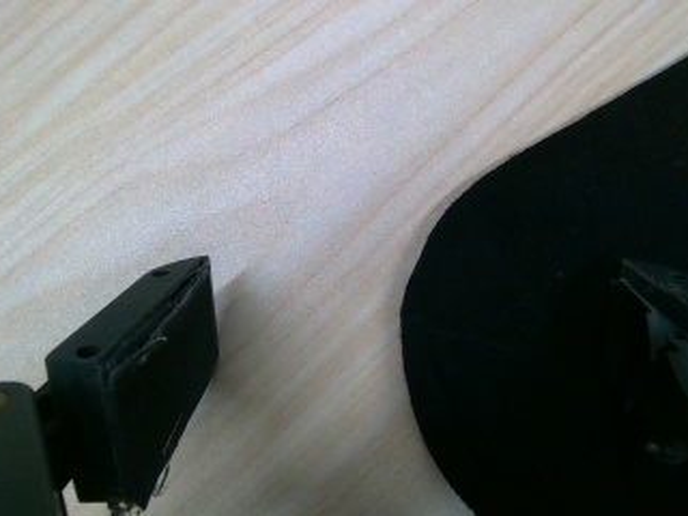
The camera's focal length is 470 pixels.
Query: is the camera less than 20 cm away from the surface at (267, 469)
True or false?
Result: true
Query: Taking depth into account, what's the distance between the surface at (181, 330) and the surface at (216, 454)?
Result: 3.8 cm
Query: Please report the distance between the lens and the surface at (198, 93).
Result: 11.5 cm
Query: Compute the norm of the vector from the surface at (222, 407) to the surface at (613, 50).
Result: 12.5 cm
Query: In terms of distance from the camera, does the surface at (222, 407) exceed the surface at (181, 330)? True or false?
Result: true
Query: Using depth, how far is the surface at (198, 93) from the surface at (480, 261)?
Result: 7.8 cm
